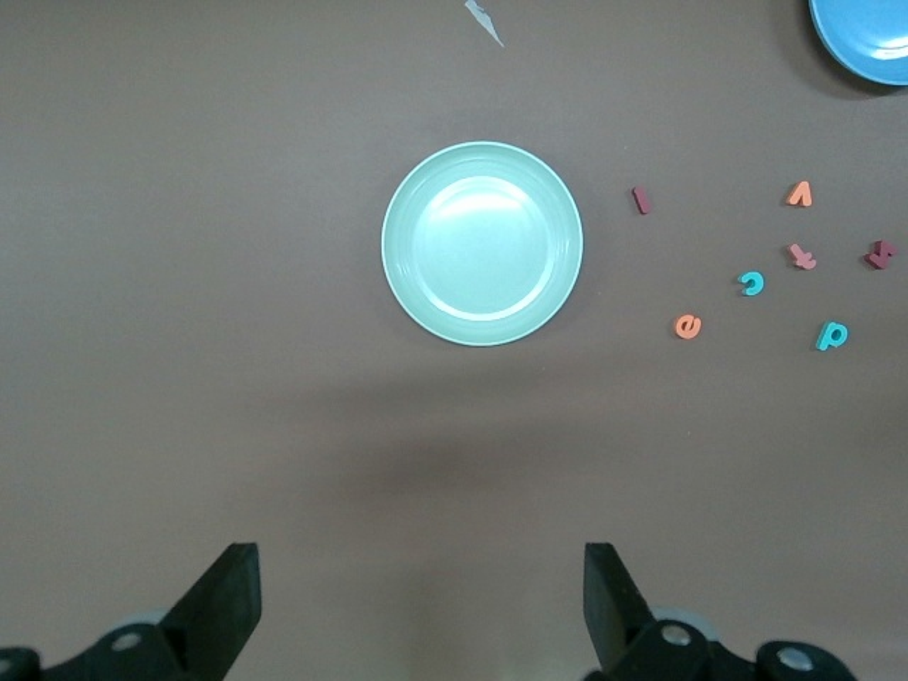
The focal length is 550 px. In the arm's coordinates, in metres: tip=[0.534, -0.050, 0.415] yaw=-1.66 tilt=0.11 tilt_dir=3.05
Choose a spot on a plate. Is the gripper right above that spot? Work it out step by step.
Plate: pixel (484, 230)
Where the gripper would land: (448, 329)
Error right in the picture: about 0.038 m
Error up in the picture: about 0.098 m
Picture right, in the arm's axes = (cos(yaw), sin(yaw)) = (cos(-1.66), sin(-1.66)) = (-0.089, -0.996)
Picture up, in the arm's axes = (-sin(yaw), cos(yaw)) = (0.996, -0.089)
Move = error right * picture right + error up * picture up = 0.038 * (-0.089, -0.996) + 0.098 * (0.996, -0.089) = (0.094, -0.047) m
Goal = tip + move = (0.534, -0.050) + (0.094, -0.047) = (0.628, -0.097) m
Distance to move = sqrt(0.094^2 + (-0.047)^2) = 0.105 m
Lined up (within 0.02 m)? 0.105 >= 0.02, so no
